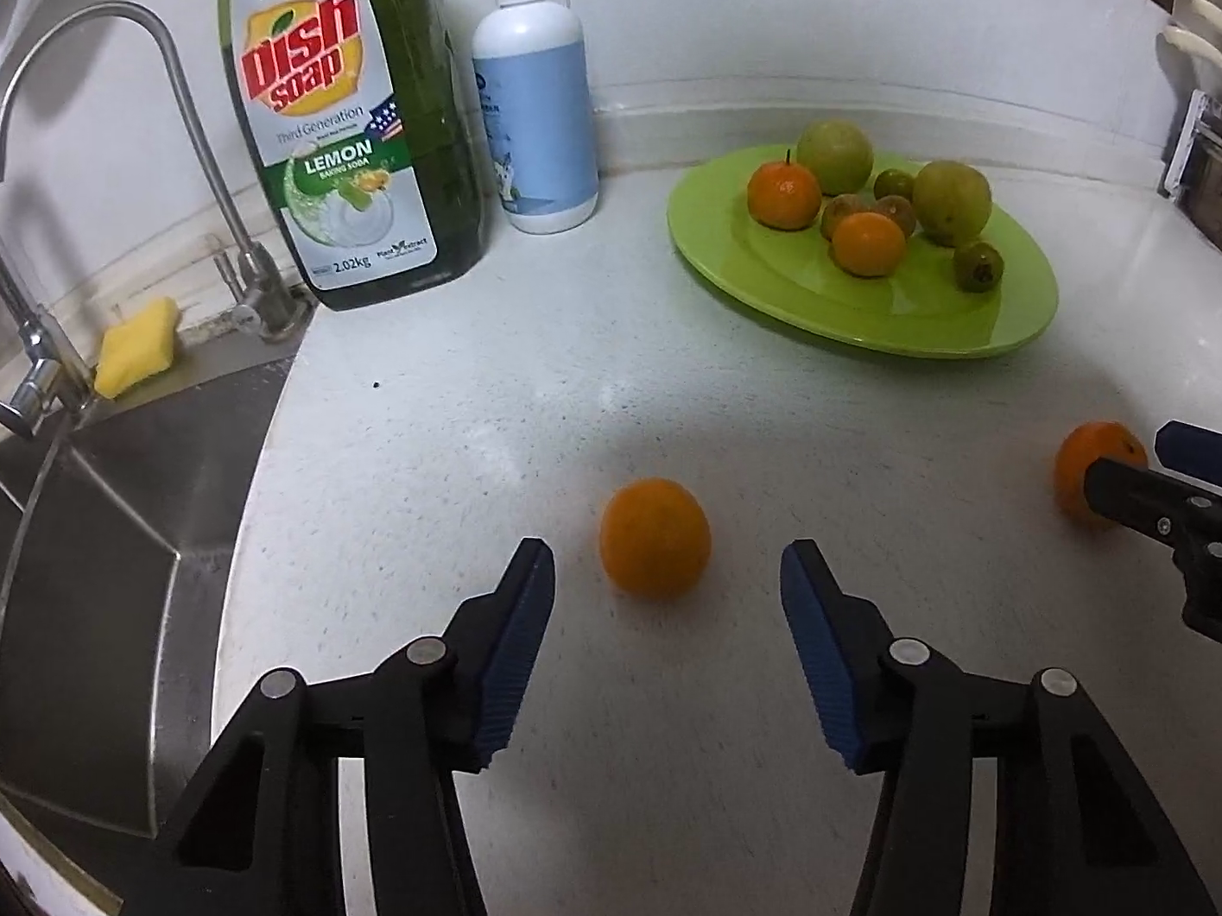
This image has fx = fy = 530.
To push the green dish soap bottle at (345, 115) off the farther of the photo's left and right edges, which side of it do I poke, right or left? -> left
If a reach ended at the smaller orange at (656, 538) instead of the green dish soap bottle at (345, 115), which way must the arm go to fix it, right or left? -> left
Is the claim 'the smaller orange at (656, 538) is nearer the camera than the white pump bottle at (535, 115)' true? -> yes
Suppose the smaller orange at (656, 538) were placed in the white pump bottle at (535, 115)'s spot. Would it appear larger in the camera image than it does now? -> no
